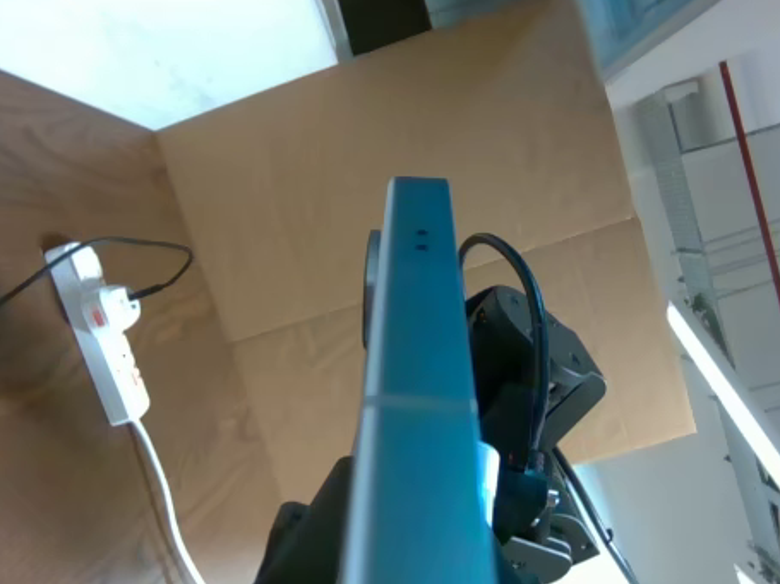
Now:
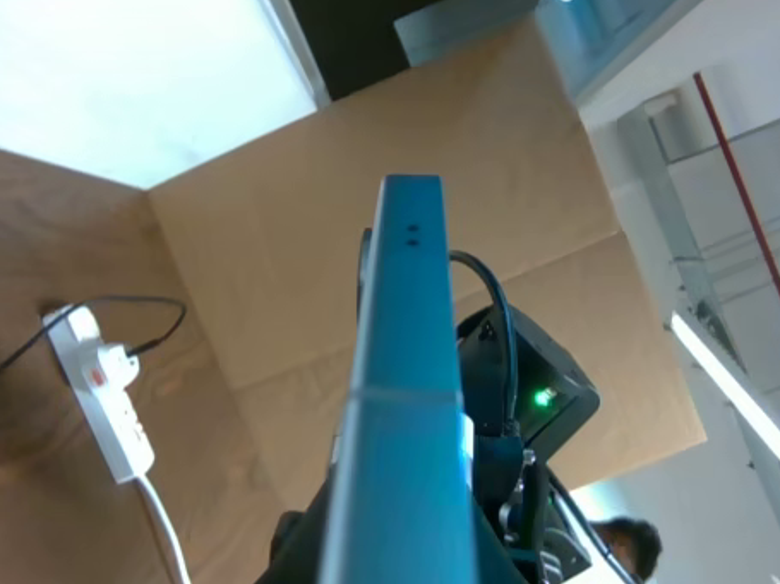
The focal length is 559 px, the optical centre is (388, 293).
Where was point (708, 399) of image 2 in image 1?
[694, 392]
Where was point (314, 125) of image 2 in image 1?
[332, 80]
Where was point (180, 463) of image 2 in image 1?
[175, 411]
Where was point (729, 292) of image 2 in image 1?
[727, 287]
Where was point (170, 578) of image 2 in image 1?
[158, 521]
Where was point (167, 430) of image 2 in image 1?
[163, 377]
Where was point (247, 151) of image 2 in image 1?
[262, 100]
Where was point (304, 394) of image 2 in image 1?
[301, 352]
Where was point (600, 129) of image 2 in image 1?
[621, 110]
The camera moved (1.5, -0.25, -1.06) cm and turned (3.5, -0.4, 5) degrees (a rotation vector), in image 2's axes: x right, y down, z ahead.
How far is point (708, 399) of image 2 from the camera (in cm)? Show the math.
In image 1: (694, 392)
Lens distortion: small
Corrected for the turn = (694, 392) rotated by (-3.5, 0.4, -5) degrees = (712, 400)
Shift in x = 712 - 708 = 4 px, too small to triangulate
Depth by eye ≈ 356.0 cm
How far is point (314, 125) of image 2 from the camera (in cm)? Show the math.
In image 1: (332, 80)
Lens distortion: small
Corrected for the turn = (332, 80) rotated by (-3.5, 0.4, -5) degrees = (321, 124)
Shift in x = 321 - 314 = 7 px, too small to triangulate
Depth by eye ≈ 100.5 cm
